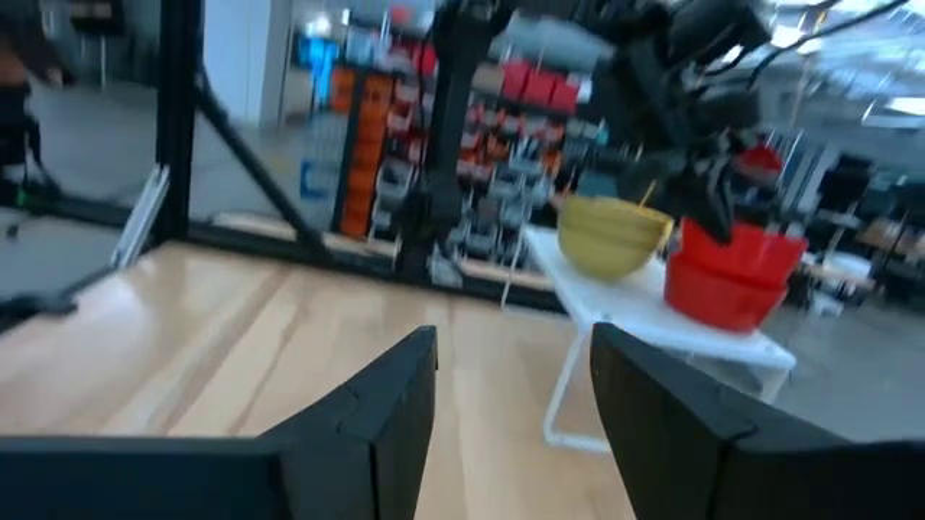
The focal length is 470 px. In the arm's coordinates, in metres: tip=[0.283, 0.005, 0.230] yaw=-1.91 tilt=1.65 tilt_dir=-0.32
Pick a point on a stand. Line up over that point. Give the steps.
Stand: pixel (652, 325)
Where the gripper would land: below the image
Offset right in the image ~ 0.193 m
Offset up in the image ~ 0.308 m
Image right, in the arm's axes = (cos(yaw), sin(yaw)) = (cos(-1.91), sin(-1.91)) = (-0.333, -0.943)
Image up, in the arm's axes = (-sin(yaw), cos(yaw)) = (0.943, -0.333)
Move = offset right * image right + offset up * image up = 0.193 * (-0.333, -0.943) + 0.308 * (0.943, -0.333) = (0.226, -0.285) m
Target = tip + move = (0.283, 0.005) + (0.226, -0.285) = (0.509, -0.280) m
Distance to move = sqrt(0.226**2 + (-0.285)**2) = 0.364 m
Lined up before the move (within 0.02 m)? 0.364 >= 0.02, so no
